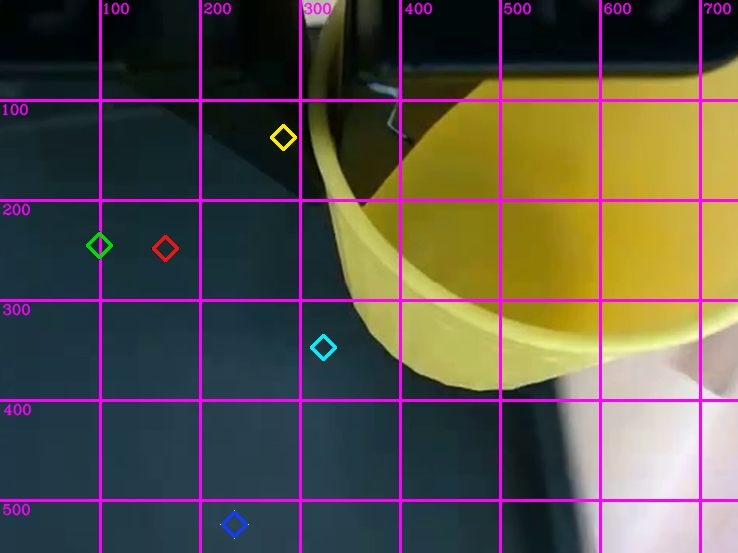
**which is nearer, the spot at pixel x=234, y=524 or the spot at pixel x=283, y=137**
spot at pixel x=283, y=137

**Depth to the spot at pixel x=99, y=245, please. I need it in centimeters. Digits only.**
25.3

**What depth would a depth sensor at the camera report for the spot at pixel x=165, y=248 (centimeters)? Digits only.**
25.0

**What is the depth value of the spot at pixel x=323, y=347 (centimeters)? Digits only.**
23.4

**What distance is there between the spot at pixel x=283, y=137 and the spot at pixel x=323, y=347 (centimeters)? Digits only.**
17.0

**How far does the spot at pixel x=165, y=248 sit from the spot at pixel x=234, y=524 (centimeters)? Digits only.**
13.4

